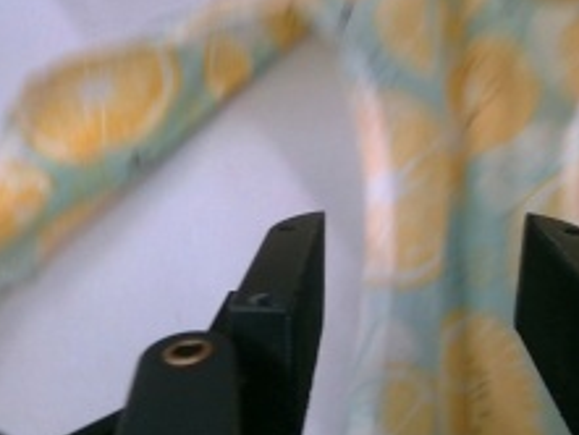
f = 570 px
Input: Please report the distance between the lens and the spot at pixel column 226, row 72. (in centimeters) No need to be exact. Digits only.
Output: 20
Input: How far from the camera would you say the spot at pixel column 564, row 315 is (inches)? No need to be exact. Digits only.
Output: 3
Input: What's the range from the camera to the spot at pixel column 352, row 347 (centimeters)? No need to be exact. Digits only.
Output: 15
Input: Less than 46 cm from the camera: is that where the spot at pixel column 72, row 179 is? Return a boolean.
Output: True
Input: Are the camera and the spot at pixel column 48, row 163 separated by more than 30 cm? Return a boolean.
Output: False
